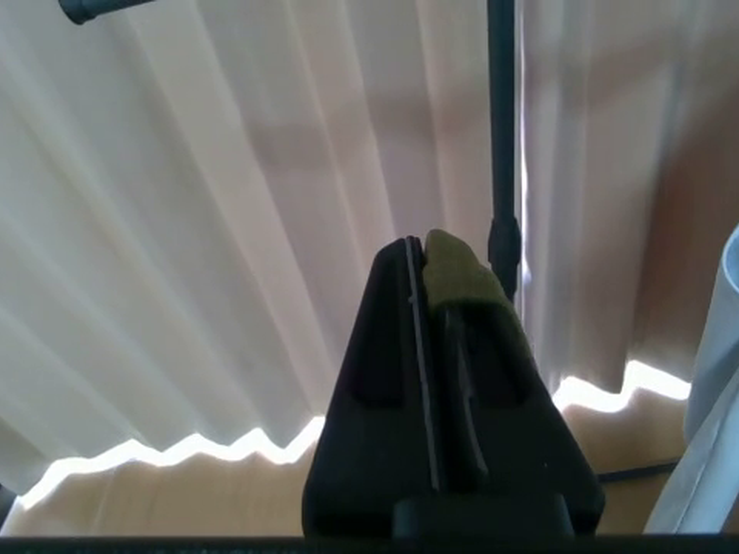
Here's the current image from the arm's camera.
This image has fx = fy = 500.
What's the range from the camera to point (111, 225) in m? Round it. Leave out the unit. 0.78
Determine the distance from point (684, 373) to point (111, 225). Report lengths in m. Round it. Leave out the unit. 1.20
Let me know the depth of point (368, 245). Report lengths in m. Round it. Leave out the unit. 0.83
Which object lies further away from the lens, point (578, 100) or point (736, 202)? point (736, 202)
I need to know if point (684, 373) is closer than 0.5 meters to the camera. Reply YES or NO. NO
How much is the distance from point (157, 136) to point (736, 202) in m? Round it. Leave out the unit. 0.89
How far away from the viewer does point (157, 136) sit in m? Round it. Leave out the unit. 0.69
